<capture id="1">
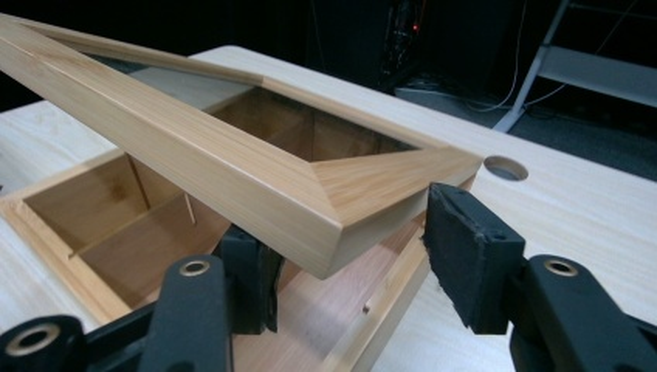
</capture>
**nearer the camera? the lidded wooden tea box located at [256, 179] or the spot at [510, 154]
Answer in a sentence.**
The lidded wooden tea box located at [256, 179] is nearer.

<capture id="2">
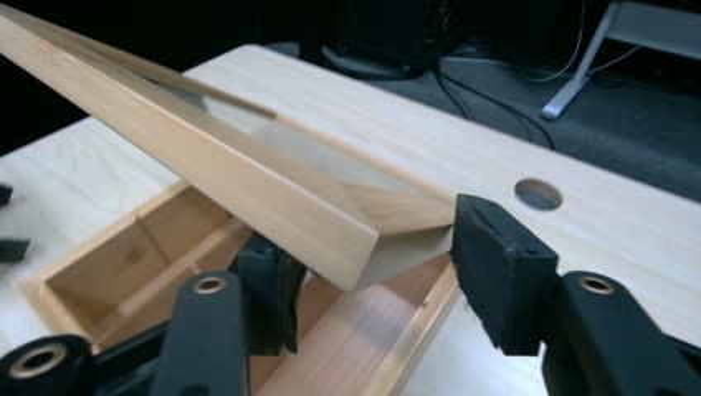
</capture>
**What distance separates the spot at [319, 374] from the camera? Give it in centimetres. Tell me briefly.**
26.2cm or so.

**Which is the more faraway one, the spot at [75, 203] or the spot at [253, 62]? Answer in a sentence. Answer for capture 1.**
The spot at [253, 62] is the more distant one.

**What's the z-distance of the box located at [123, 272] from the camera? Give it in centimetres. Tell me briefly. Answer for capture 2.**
Close to 28.2cm.

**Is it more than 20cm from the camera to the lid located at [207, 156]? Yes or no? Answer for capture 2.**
No

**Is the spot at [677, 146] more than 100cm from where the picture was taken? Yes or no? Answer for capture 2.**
Yes

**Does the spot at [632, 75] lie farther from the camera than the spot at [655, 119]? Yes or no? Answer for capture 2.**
Yes

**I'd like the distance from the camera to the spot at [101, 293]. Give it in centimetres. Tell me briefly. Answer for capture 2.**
27.5cm or so.

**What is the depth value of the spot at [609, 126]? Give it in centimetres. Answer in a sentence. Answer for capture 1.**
It's 185.3cm away.

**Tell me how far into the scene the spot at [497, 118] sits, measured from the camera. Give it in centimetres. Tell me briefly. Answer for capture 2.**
Close to 158.1cm.

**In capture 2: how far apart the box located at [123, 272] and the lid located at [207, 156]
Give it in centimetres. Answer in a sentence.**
I get 25.9cm.

